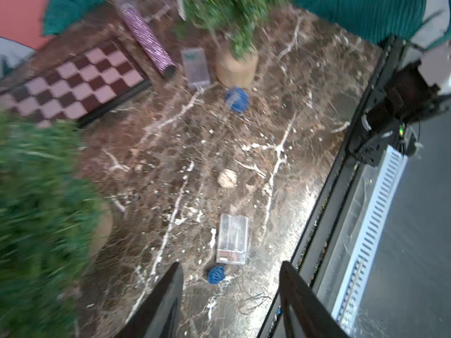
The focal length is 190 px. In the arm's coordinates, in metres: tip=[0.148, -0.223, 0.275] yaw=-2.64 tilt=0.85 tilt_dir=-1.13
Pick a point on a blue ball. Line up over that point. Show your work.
Blue ball: pixel (238, 100)
Where the gripper would land: (221, 252)
Offset right in the image ≈ 0.035 m
Offset up in the image ≈ 0.303 m
Image right, in the arm's axes = (cos(yaw), sin(yaw)) = (cos(-2.64), sin(-2.64)) = (-0.877, -0.481)
Image up, in the arm's axes = (-sin(yaw), cos(yaw)) = (0.481, -0.877)
Move = offset right · image right + offset up · image up = 0.035 · (-0.877, -0.481) + 0.303 · (0.481, -0.877) = (0.115, -0.283) m
New position = tip + move = (0.148, -0.223) + (0.115, -0.283) = (0.263, -0.506) m
Length of the move = √(0.115² + (-0.283)²) = 0.305 m
Already lined up (within 0.02 m)? 0.305 ≥ 0.02, so no
